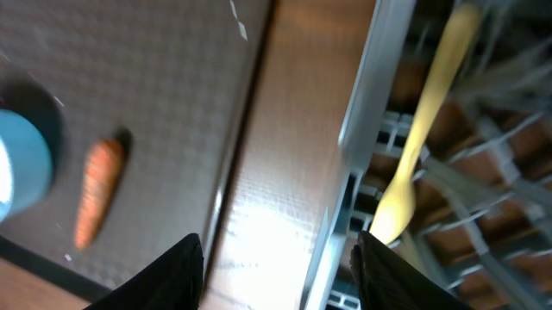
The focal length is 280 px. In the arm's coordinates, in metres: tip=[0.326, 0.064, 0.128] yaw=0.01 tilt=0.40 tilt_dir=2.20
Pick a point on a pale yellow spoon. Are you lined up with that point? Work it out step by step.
Pale yellow spoon: at (423, 139)
Where the gripper would land: (313, 180)
Offset right in the image ≈ 0.071 m
Offset up in the image ≈ 0.036 m
Image right, in the arm's axes = (cos(yaw), sin(yaw)) = (cos(0.01), sin(0.01)) = (1.000, 0.010)
Image up, in the arm's axes = (-sin(yaw), cos(yaw)) = (-0.010, 1.000)
Move = offset right × image right + offset up × image up = 0.071 × (1.000, 0.010) + 0.036 × (-0.010, 1.000) = (0.071, 0.037) m
Target = tip + move = (0.326, 0.064) + (0.071, 0.037) = (0.397, 0.101) m
Distance to move = √(0.071² + 0.037²) = 0.080 m
Lined up (within 0.02 m)? 0.080 ≥ 0.02, so no
